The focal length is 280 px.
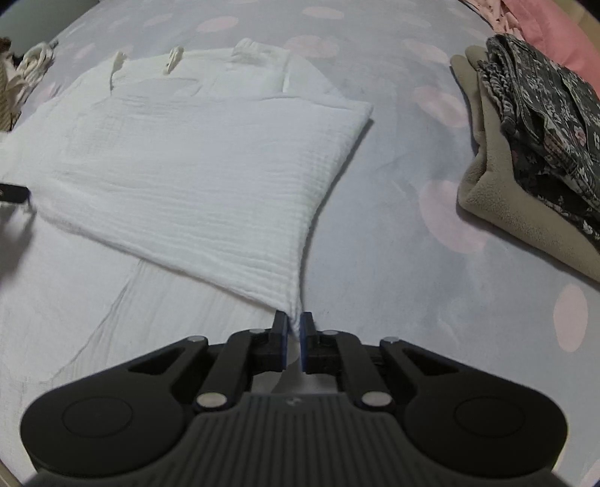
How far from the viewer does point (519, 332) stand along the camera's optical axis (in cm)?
16.6

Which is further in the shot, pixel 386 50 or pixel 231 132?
pixel 386 50

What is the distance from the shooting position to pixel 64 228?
7.47 inches

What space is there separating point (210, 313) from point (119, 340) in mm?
73

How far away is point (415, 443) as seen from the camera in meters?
0.04

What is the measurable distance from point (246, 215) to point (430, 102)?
0.792ft

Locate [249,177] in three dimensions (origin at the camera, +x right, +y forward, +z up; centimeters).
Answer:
(-3.5, 20.3, 5.7)

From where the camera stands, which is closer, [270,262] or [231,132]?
[270,262]

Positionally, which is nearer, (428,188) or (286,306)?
(286,306)

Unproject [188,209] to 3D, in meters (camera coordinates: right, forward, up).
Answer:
(-0.080, 0.194, 0.032)

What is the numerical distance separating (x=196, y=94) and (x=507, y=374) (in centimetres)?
38.2

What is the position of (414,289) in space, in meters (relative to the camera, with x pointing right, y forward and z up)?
(0.080, 0.180, -0.025)

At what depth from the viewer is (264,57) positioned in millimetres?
253

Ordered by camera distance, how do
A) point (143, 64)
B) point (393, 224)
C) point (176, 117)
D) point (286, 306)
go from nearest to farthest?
point (286, 306), point (393, 224), point (176, 117), point (143, 64)

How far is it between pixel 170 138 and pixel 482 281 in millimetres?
289

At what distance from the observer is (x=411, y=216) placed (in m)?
0.20

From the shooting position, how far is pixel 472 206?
185mm

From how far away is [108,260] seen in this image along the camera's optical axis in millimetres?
180

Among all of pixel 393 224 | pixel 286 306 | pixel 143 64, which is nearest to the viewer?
pixel 286 306

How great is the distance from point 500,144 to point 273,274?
0.20m

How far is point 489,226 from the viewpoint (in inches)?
7.80

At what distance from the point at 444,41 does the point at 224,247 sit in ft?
1.62

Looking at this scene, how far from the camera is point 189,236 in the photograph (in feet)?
0.61
